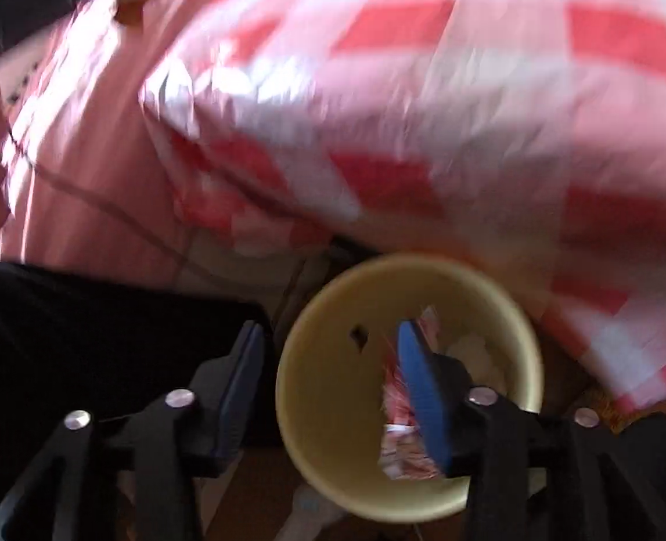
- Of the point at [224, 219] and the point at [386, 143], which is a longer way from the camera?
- The point at [224, 219].
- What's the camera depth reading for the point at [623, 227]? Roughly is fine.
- 3 in.
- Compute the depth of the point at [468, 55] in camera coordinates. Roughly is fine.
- 5 in.
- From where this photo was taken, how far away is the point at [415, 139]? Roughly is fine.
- 5 in.
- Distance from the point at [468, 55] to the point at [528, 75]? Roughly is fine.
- 1 in.
